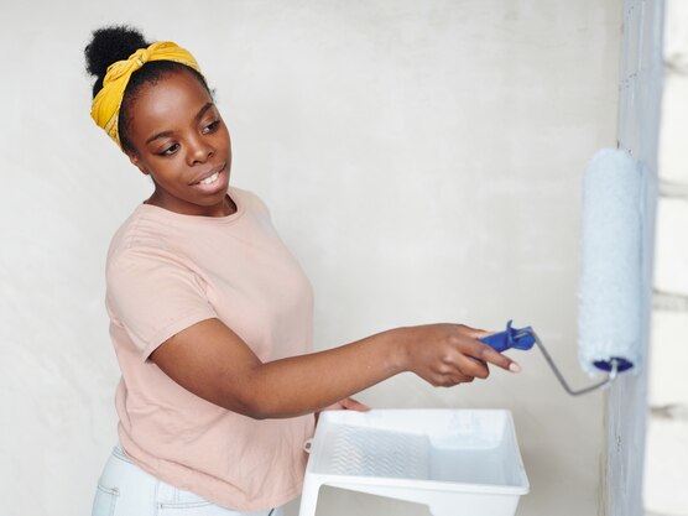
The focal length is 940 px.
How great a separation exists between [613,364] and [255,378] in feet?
1.65

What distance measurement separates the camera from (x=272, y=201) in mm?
2136

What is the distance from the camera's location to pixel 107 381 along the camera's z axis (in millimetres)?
2311

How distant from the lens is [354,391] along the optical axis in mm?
1160

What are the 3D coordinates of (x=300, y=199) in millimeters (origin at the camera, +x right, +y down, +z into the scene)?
(-100, -132, 2128)

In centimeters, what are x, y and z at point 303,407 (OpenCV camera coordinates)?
(-5, 19, 118)

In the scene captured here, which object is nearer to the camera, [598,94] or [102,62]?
[102,62]

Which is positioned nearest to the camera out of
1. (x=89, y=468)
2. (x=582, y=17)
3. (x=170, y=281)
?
(x=170, y=281)

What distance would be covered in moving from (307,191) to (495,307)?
49cm

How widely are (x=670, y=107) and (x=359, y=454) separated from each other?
918 millimetres

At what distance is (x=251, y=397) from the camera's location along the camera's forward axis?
3.86ft

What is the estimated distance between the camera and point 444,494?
1300 mm

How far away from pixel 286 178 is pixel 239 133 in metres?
0.15

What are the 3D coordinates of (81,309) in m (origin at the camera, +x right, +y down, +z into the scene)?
(-0.65, 0.13, 2.29)

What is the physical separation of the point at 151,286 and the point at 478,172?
0.96 metres

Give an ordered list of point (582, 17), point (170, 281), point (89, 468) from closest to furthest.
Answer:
point (170, 281)
point (582, 17)
point (89, 468)

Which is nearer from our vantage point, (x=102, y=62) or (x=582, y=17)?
(x=102, y=62)

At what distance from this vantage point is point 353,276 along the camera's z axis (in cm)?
213

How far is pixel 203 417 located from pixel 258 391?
29 centimetres

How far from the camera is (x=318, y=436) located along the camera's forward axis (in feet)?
4.98

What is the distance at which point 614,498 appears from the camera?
4.15 feet

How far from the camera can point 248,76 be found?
211 cm
